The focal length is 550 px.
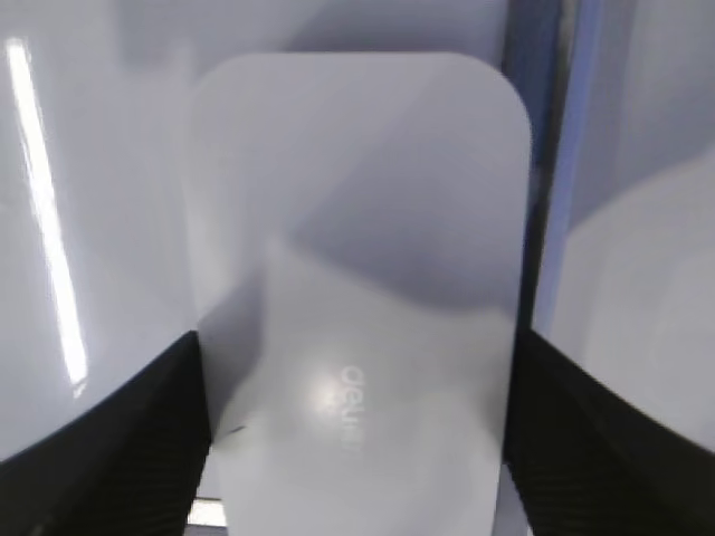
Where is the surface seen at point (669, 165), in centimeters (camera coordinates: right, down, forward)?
(7.4, -2.0, 13.2)

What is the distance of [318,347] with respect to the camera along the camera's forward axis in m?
0.105

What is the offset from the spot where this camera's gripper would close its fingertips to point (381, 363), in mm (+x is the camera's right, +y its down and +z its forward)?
(5, -3, -16)

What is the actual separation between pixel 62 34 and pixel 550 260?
0.126 m

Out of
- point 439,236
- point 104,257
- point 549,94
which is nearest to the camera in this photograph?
point 439,236

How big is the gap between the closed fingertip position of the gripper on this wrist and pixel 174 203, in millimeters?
61

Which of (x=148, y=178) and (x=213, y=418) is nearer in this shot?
(x=213, y=418)

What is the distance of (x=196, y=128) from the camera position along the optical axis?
9.4 centimetres

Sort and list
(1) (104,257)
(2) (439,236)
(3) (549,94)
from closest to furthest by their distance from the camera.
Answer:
(2) (439,236) < (3) (549,94) < (1) (104,257)

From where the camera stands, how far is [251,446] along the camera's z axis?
114 mm

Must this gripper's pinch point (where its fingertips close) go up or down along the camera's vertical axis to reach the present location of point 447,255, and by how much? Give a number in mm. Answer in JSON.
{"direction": "up", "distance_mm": 24}

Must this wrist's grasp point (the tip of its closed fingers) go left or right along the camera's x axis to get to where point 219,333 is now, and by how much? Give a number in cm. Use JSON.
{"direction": "left", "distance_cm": 2.6}

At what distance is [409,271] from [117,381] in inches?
4.15

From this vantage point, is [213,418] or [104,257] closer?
[213,418]

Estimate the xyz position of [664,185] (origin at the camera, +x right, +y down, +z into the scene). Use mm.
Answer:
(74, -15, 134)

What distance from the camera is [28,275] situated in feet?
0.488

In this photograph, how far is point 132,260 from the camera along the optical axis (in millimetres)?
145

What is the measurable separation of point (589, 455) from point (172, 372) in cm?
6.8

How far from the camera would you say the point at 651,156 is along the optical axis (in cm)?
13.2

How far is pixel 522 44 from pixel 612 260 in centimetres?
6.1

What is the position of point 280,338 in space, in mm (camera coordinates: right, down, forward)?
(-15, 17, 105)

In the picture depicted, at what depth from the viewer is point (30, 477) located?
0.069 metres

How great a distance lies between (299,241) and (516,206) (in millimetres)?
39

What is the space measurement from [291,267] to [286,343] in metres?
0.016

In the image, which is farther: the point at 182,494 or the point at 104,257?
the point at 104,257

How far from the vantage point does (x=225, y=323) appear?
0.104 m

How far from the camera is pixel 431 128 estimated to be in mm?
93
